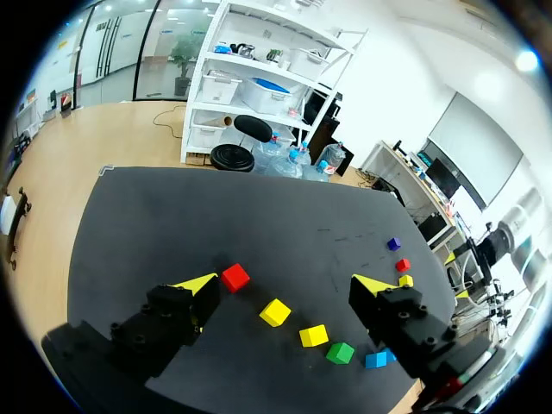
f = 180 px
1. Depth of pixel (245, 183) from the viewer?
a. 63.5cm
b. 42.7cm
b. 42.7cm
2. What is the distance between the camera and pixel (283, 276)?
a. 30.6cm
b. 268.3cm
c. 130.1cm
d. 63.1cm
a. 30.6cm
3. I want to know how far pixel (248, 338) is from the camera.
a. 4.6cm
b. 45.1cm
c. 9.9cm
d. 21.1cm
d. 21.1cm
4. Pixel (240, 224) is how far from the camera?
a. 34.3cm
b. 155.1cm
c. 330.0cm
d. 72.9cm
a. 34.3cm
5. Which is closer to the camera if you compare pixel (389, 258) and pixel (235, 238)?
a. pixel (235, 238)
b. pixel (389, 258)
a. pixel (235, 238)
6. Give me the range from the camera to pixel (332, 139).
a. 113.3cm
b. 777.6cm
c. 409.2cm
d. 215.3cm
d. 215.3cm
